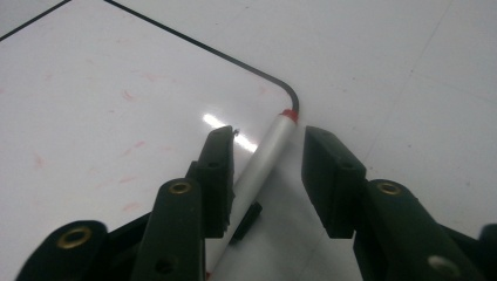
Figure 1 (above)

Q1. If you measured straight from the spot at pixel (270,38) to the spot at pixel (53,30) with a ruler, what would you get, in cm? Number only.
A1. 15.4

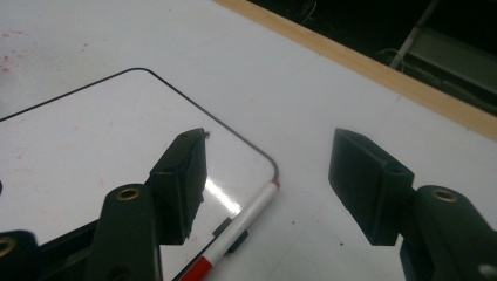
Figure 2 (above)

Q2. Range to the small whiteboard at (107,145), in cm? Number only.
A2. 20.9

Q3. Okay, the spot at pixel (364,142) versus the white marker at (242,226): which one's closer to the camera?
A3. spot at pixel (364,142)

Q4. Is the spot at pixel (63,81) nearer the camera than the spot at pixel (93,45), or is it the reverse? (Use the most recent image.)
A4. spot at pixel (63,81)

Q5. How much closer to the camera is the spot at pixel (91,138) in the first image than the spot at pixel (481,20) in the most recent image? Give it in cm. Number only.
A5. 101.0

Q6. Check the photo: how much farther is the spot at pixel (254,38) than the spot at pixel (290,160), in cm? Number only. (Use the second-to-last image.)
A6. 4.6

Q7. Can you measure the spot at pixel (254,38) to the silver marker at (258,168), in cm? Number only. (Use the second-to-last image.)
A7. 9.8

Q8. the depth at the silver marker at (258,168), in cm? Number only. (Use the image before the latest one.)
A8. 11.5

